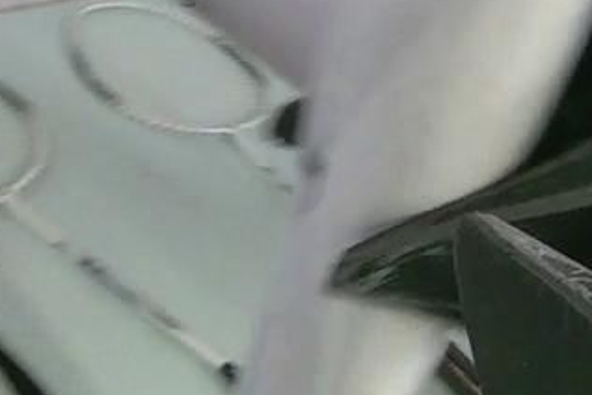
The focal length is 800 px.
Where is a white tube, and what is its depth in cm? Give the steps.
Pixel: (442, 127)
Edge pixels: (374, 78), (528, 148)
Apparent size = √((528 - 374)² + (148 - 78)²) = 169 px
True size ≈ 4.7 cm
Distance = focal length × true size / apparent size = 800 × 4.7 / 169 = 22.2 cm
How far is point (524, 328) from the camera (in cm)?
11.2
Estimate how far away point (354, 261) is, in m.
0.219
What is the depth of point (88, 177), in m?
0.661
